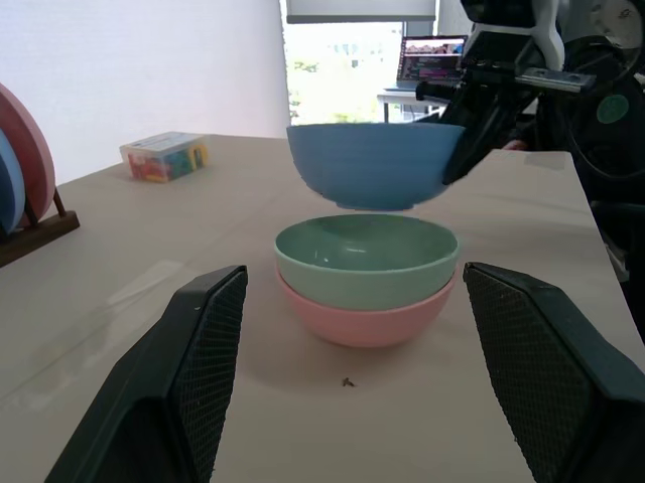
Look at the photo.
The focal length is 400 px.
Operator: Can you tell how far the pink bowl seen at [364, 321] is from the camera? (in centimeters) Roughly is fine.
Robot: Around 24cm.
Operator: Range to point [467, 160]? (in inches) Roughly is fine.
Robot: Around 11in.
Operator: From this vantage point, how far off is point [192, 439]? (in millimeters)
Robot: Around 63mm.
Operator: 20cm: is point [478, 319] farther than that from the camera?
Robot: No.
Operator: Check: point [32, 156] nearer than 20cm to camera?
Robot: No.
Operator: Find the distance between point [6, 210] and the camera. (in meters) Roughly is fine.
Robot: Around 0.45m.
